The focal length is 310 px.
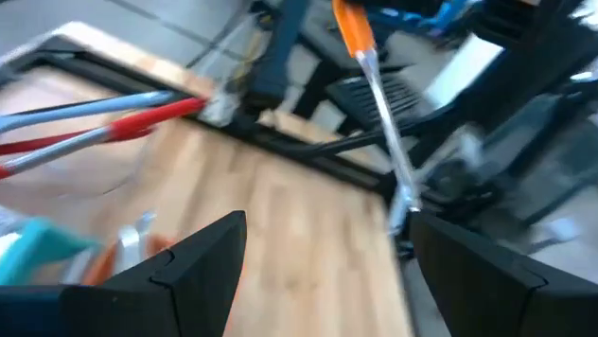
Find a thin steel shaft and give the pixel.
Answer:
[392,140]

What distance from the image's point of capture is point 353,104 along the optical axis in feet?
2.719

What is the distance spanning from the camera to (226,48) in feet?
9.016

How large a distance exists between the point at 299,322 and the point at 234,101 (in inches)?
16.71

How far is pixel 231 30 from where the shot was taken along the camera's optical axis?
3073 mm

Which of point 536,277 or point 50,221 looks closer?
point 536,277

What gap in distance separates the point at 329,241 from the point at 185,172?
282 mm

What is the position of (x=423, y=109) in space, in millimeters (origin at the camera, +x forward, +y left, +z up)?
(1069, -437, 208)

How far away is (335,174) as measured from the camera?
69.8 centimetres

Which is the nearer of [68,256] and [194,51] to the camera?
[68,256]

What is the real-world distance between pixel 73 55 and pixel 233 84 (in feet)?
0.975

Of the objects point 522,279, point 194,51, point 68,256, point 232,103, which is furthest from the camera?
point 194,51

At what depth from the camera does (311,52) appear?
88.6cm

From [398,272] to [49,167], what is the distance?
1.962ft

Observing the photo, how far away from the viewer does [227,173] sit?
56.1 cm

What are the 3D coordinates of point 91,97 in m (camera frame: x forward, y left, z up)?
(0.538, 0.365, 0.125)

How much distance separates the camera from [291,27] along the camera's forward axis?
52.3 centimetres

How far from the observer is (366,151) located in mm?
839
